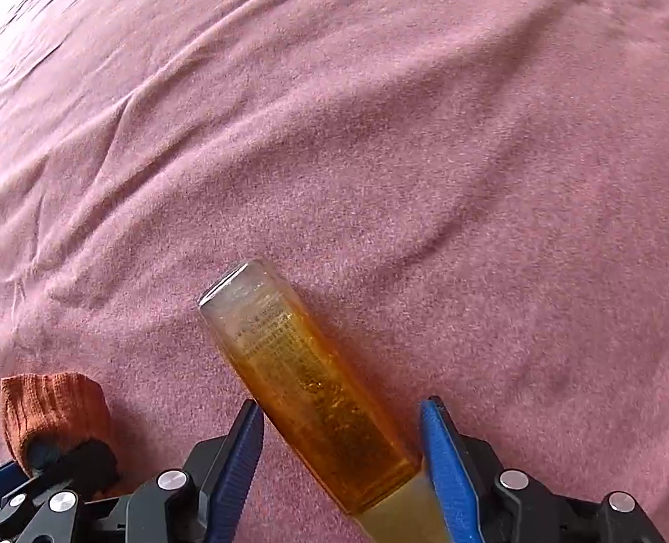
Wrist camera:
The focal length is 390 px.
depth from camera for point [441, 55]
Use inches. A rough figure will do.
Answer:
6
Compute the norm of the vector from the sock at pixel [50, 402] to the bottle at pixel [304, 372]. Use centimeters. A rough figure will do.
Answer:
10
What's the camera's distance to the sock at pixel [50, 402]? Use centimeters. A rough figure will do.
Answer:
11
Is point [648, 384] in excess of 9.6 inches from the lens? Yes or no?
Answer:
no
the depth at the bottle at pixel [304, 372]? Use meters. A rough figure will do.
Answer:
0.11
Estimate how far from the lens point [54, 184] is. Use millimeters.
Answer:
185
